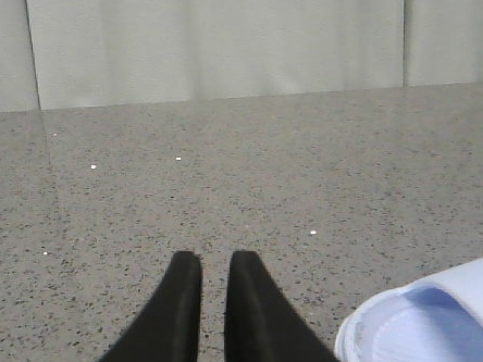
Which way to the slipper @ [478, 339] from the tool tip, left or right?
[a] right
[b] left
[a] right
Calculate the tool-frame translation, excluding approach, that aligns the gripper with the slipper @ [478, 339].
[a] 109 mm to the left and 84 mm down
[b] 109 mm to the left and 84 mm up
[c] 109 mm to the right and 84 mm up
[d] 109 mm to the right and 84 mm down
[d] 109 mm to the right and 84 mm down
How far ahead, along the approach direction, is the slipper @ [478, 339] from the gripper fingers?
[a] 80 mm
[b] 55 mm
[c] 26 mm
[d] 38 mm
[a] 80 mm
